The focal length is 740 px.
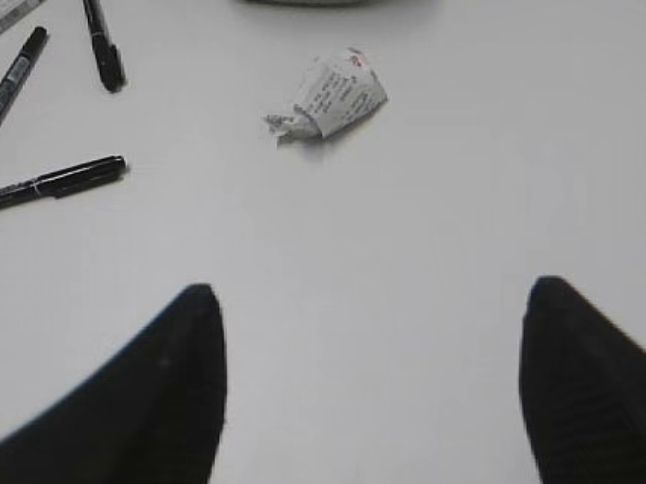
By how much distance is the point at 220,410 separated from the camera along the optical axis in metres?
0.12

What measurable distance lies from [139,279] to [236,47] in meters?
0.18

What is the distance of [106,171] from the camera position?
0.44 m

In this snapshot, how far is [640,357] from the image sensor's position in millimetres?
93

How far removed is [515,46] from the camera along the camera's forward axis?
463 millimetres

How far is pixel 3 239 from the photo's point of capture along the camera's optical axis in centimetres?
42.6

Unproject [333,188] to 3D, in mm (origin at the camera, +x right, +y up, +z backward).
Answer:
(6, 30, -418)

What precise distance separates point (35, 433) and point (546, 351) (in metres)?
0.07

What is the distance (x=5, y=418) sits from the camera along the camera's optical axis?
369mm

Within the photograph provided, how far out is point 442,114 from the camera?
1.439 feet

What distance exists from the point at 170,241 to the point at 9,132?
0.465 feet

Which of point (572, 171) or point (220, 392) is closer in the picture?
point (220, 392)

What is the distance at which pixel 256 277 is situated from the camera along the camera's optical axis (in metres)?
0.39

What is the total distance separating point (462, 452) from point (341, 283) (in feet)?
0.34

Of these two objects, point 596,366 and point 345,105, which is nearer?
point 596,366

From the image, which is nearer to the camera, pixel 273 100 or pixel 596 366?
pixel 596 366

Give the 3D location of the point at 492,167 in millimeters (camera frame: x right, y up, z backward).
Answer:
(96, 42, -412)

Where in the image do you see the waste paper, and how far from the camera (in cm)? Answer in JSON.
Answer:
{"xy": [326, 97], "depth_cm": 42.2}
